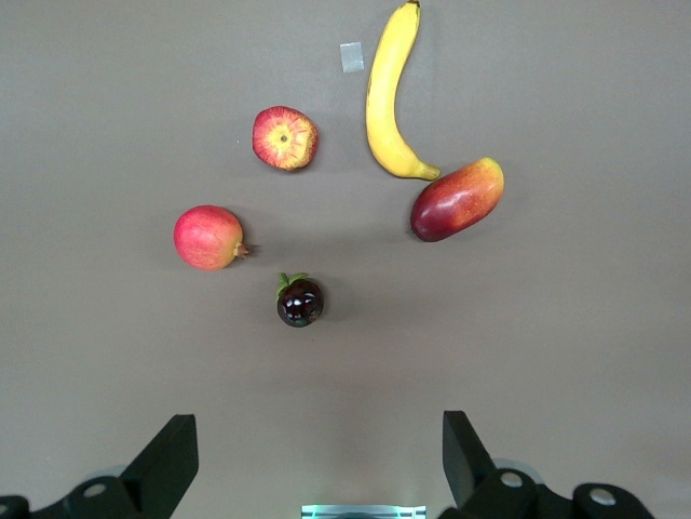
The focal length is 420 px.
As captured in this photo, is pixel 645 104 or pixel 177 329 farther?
pixel 177 329

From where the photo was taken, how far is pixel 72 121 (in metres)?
0.503

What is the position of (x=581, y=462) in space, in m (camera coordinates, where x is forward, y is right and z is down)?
(0.620, 0.348, 0.296)

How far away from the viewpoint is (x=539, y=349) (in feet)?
1.872

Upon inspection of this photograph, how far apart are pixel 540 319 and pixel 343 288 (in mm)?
267

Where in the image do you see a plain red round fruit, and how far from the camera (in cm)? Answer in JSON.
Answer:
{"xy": [209, 237], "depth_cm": 46.9}

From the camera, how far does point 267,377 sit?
59.4 cm

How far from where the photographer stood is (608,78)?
474 mm

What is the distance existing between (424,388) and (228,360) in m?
0.280

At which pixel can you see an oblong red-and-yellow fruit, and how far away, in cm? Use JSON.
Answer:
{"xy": [457, 200], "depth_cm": 46.4}

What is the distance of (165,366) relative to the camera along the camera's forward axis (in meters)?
0.594

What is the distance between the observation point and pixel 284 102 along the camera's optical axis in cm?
49.1

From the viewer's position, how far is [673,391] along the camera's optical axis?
583 millimetres

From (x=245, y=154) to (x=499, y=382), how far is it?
1.502 feet

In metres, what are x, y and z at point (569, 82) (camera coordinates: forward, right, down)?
(0.477, 0.253, -0.208)

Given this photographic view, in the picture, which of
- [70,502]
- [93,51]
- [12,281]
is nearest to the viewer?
[70,502]

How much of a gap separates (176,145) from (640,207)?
0.576 m

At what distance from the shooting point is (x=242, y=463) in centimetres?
63.8

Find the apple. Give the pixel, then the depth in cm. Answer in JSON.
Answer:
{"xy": [285, 138], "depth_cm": 44.3}

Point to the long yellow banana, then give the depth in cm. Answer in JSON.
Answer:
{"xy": [387, 93], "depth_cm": 45.3}

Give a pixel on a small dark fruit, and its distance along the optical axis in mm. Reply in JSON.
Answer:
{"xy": [300, 302], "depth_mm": 504}
